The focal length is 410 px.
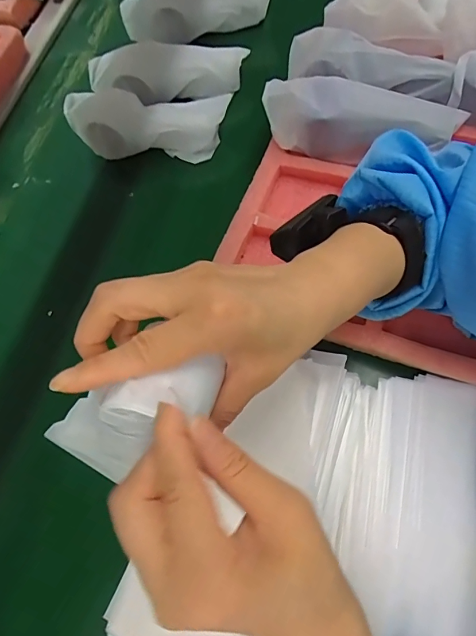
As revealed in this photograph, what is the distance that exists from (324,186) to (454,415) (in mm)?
266

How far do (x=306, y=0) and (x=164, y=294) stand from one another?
616 mm

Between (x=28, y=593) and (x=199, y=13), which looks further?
(x=28, y=593)

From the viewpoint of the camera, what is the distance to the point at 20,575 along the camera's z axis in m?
0.687

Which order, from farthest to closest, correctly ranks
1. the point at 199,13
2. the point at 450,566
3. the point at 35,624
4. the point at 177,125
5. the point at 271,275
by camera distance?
the point at 35,624
the point at 199,13
the point at 177,125
the point at 450,566
the point at 271,275

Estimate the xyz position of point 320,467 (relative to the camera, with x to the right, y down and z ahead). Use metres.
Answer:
(0.068, 0.123, 0.330)

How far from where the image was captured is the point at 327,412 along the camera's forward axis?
34.6 cm

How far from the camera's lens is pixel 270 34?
23.89 inches

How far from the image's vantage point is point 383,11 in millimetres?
457

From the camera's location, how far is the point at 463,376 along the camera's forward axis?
346mm

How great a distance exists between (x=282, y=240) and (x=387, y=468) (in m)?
0.211

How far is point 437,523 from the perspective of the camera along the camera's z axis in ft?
1.049

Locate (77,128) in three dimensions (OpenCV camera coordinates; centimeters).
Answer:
(-19.0, -22.5, 50.3)

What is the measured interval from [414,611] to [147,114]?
0.544 metres

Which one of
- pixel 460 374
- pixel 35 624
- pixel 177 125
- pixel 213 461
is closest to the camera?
pixel 213 461

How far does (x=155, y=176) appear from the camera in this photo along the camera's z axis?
548 mm

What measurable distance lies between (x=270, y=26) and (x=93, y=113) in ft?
0.992

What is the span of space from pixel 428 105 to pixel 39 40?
567mm

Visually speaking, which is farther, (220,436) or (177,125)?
(177,125)

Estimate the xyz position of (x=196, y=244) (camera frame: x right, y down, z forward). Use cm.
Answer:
(-6.2, -11.1, 62.6)

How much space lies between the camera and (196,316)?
19.6 cm

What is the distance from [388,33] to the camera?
46.8cm
